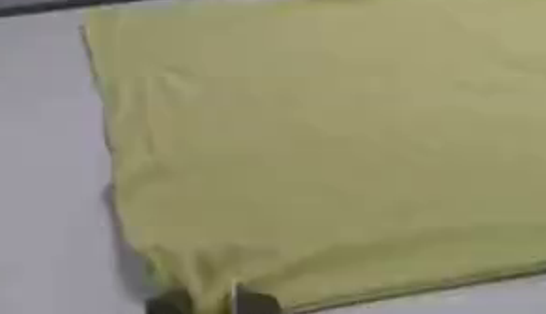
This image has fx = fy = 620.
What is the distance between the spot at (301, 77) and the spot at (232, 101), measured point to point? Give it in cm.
around 5.9 cm
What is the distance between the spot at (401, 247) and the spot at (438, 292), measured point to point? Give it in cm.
around 2.6 cm
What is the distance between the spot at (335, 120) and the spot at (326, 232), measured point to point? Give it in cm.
around 11.1 cm
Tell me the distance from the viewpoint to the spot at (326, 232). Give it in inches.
around 10.5 in
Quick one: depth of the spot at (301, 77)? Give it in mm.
around 422 mm
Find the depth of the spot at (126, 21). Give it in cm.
around 52.8 cm
